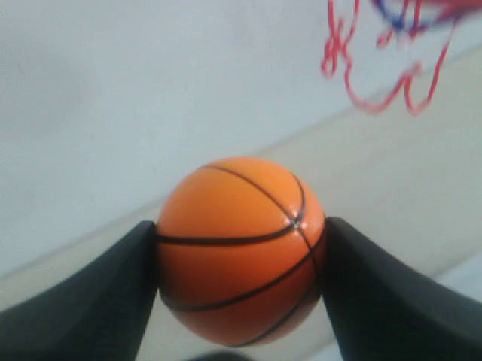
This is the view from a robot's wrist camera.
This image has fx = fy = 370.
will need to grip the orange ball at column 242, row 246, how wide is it 4.7cm
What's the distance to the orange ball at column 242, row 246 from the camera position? 9.3cm
